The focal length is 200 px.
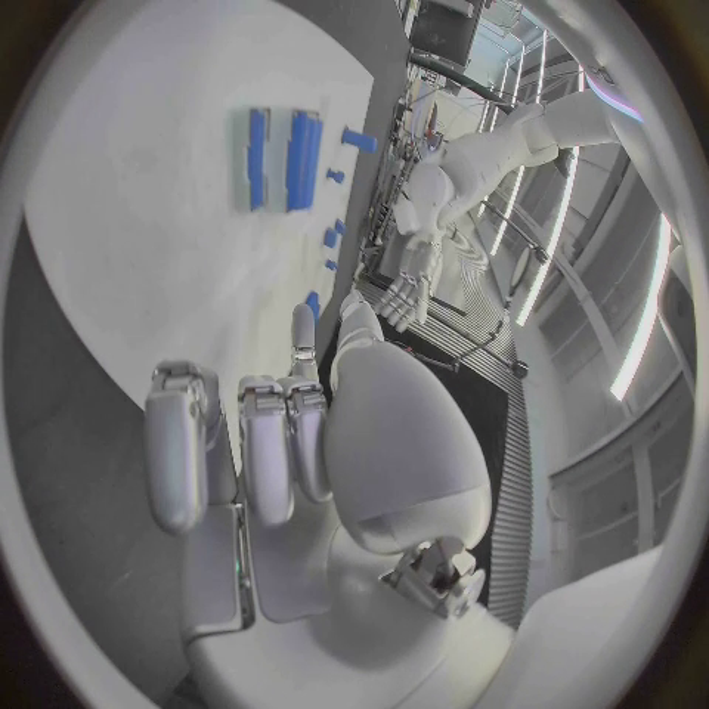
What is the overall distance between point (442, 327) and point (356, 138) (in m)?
1.052

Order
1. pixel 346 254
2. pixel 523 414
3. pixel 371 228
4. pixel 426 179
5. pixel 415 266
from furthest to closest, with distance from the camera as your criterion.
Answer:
pixel 523 414, pixel 371 228, pixel 346 254, pixel 415 266, pixel 426 179

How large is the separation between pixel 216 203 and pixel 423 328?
1.100 meters

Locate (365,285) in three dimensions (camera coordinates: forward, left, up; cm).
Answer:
(103.7, -8.7, 29.1)

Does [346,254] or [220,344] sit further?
[346,254]

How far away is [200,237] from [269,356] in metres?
0.185

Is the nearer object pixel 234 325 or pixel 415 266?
pixel 234 325

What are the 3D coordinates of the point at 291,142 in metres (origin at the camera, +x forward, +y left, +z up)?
(0.107, 0.041, 0.120)

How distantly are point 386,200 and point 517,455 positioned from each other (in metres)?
1.606

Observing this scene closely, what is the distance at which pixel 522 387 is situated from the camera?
1391 millimetres

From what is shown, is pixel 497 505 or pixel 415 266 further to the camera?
pixel 497 505

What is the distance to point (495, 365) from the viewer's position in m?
1.378

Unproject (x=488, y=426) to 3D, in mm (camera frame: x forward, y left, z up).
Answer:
(1113, -931, -388)

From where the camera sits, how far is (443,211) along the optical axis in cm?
30.5

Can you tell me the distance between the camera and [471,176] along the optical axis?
265mm

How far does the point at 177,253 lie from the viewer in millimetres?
82

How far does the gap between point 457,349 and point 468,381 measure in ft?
0.915

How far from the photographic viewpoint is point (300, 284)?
0.948 ft

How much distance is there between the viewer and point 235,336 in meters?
0.169

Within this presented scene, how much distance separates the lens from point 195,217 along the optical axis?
0.084m

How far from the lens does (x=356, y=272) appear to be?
87.1 centimetres

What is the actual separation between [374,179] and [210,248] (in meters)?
0.573

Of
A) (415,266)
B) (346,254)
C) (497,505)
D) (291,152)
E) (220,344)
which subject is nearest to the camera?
(291,152)
